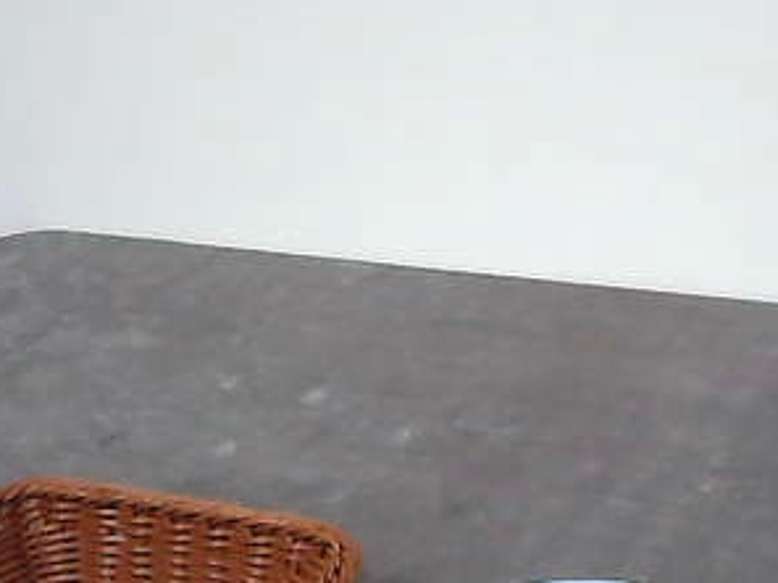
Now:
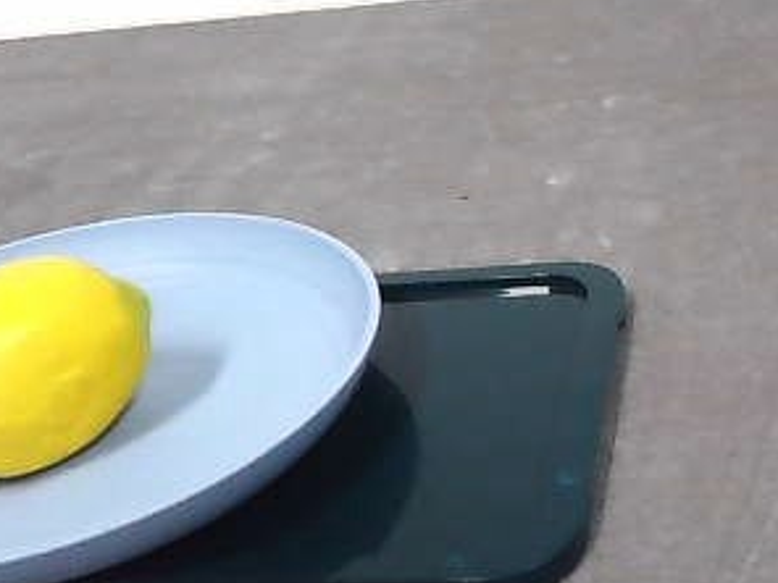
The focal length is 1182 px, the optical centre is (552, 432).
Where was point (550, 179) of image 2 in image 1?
out of view
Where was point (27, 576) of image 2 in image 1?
out of view
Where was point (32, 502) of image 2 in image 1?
out of view
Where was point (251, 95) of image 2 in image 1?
[697, 402]
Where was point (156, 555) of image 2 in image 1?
out of view
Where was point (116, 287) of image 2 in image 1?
out of view
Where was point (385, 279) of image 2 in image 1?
out of view
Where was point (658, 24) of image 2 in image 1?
out of view
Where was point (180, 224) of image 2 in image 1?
out of view
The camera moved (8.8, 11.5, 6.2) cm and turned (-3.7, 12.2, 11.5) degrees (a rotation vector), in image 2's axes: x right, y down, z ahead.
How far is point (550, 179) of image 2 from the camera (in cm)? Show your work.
Match in image 1: out of view, so can't triangulate
Depth ≈ 49.9 cm
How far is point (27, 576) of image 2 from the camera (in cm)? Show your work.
Match in image 1: out of view, so can't triangulate
Depth ≈ 30.1 cm
